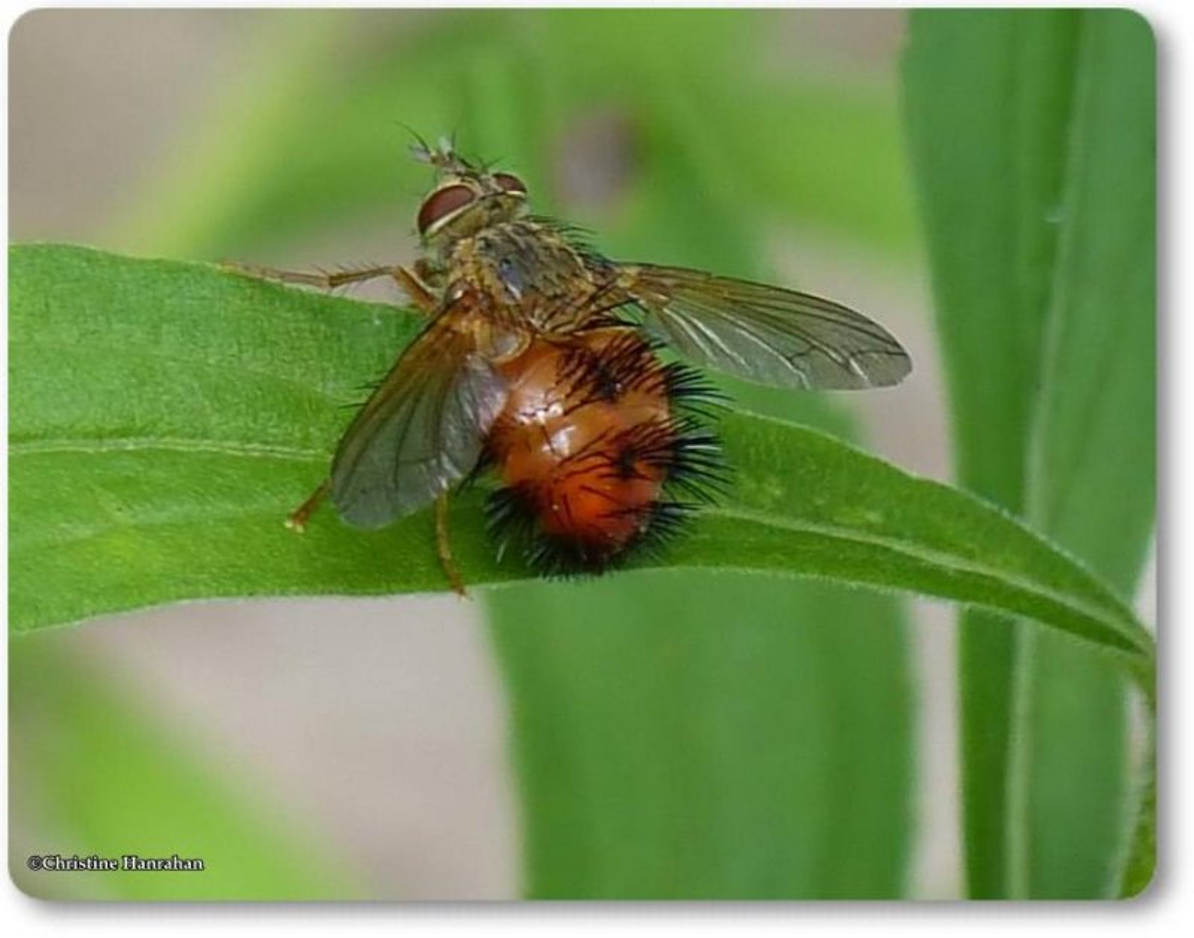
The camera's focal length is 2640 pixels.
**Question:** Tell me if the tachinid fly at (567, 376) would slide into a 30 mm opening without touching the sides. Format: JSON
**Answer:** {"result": true}

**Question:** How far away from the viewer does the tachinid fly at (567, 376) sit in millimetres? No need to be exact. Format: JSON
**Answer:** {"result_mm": 67}

